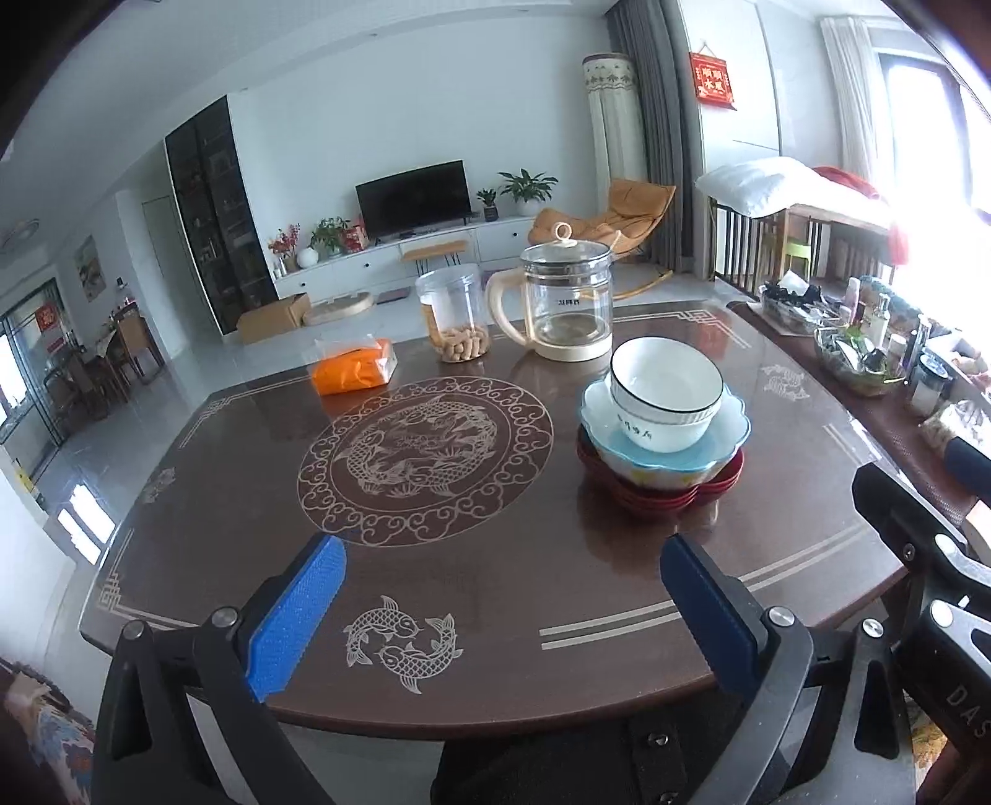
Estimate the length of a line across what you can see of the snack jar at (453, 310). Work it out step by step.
Actual size ≈ 17.1 cm
Opposite edges: (445, 267), (464, 362)
Apparent size = √((464 − 445)² + (362 − 267)²) = 97 px
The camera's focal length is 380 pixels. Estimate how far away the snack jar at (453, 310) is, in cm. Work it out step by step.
Depth = focal length × actual size ÷ apparent size = 380 × 17.1 ÷ 97 = 67.0 cm
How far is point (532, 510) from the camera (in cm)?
39.4
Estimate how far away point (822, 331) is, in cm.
60.7
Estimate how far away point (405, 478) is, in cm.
45.9
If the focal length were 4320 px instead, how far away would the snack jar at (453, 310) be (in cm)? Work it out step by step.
Depth = focal length × actual size ÷ apparent size = 4320 × 17.1 ÷ 97 = 761.6 cm
